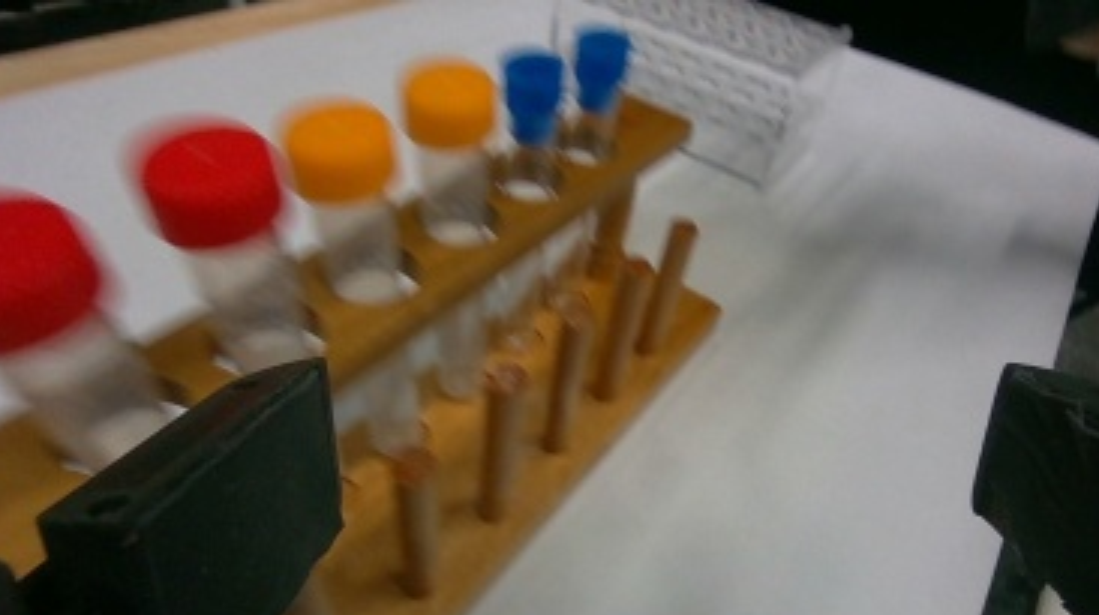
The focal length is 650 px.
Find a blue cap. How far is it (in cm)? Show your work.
Location: (535, 67)
Edges: (534, 52), (534, 142)
Size in the image = 142 - 52 = 90 px
True size ≈ 2.2 cm
Distance from the camera = focal length * true size / size in the image = 650 * 2.2 / 90 = 15.9 cm
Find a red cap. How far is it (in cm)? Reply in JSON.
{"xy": [31, 280], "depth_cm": 8.3}
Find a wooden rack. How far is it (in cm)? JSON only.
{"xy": [13, 478], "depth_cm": 10.8}
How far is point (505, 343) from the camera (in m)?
0.24
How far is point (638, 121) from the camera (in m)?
0.23
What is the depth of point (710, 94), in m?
0.37
